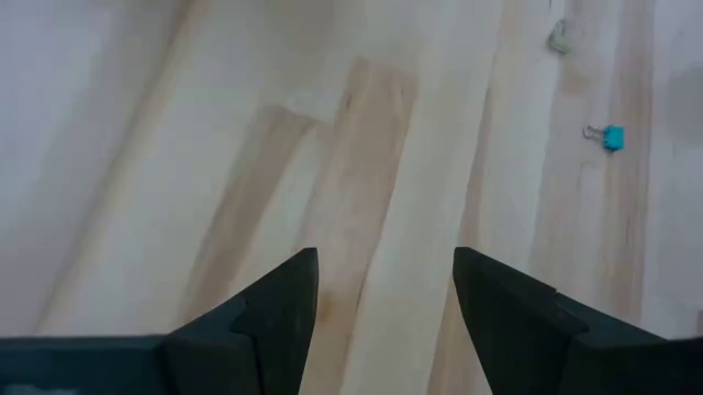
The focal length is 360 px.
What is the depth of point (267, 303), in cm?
7.0
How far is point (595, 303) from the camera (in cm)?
21.0
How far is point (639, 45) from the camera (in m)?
0.259
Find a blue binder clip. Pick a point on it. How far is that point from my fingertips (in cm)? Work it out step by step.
Where the fingertips would meet: pixel (387, 263), depth ≈ 11.0 cm
Blue binder clip: pixel (609, 136), depth ≈ 23.4 cm
Forward = object depth - fingertip depth = 23.4 - 11.0 = 12.4 cm
Right of the fingertips ≈ 15.9 cm
Down from the fingertips ≈ -6.2 cm
Total distance = √(forward² + right² + down²) = √(12.4² + 15.9² + (-6.2)²) = 21.1 cm
